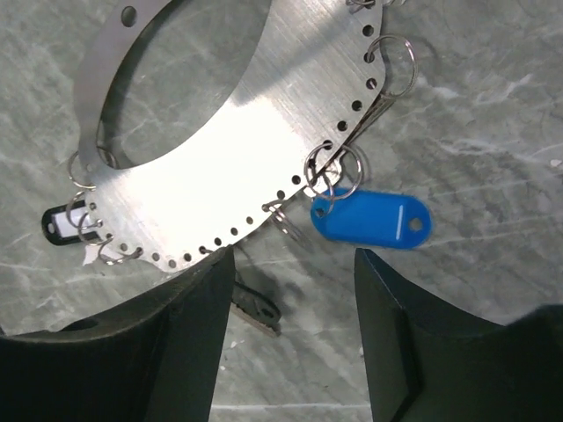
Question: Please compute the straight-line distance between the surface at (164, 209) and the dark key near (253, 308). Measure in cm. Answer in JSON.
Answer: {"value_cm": 6.3}

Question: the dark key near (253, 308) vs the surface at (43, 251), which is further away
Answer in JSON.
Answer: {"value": "surface at (43, 251)"}

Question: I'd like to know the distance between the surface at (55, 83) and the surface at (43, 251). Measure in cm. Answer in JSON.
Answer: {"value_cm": 10.0}

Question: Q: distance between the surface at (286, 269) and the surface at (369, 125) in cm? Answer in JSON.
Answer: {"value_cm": 7.5}

